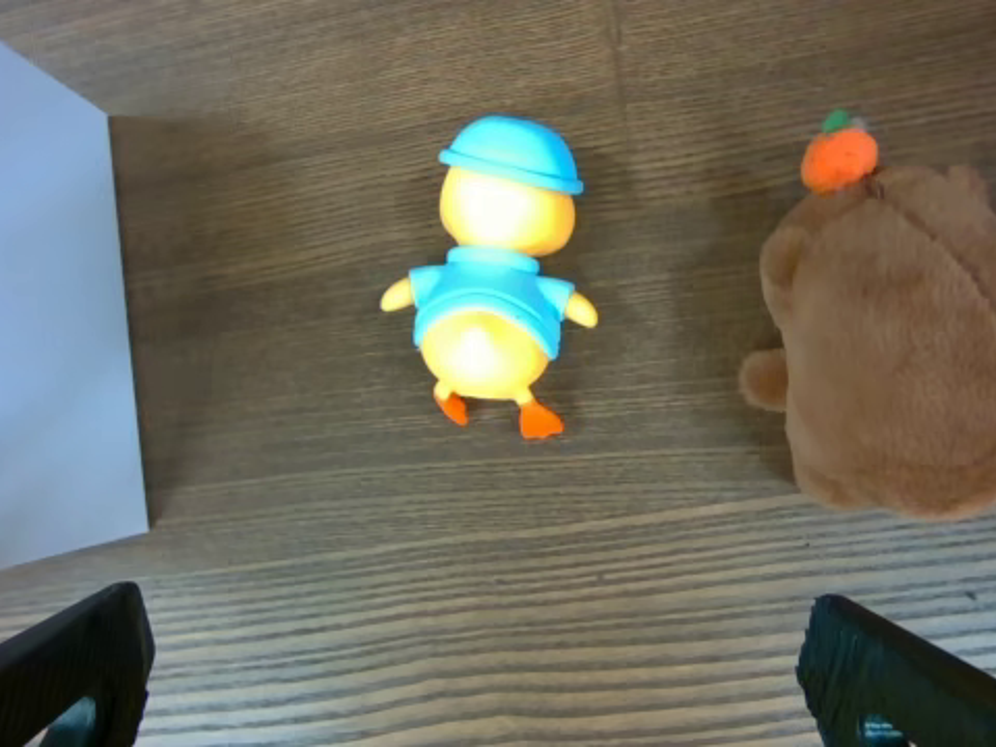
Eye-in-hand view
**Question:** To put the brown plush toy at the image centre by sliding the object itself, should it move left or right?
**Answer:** left

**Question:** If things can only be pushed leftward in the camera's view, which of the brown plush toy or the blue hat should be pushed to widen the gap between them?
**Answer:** the blue hat

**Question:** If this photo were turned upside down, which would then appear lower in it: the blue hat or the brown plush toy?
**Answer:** the blue hat

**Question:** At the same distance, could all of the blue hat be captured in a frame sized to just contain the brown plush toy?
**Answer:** yes

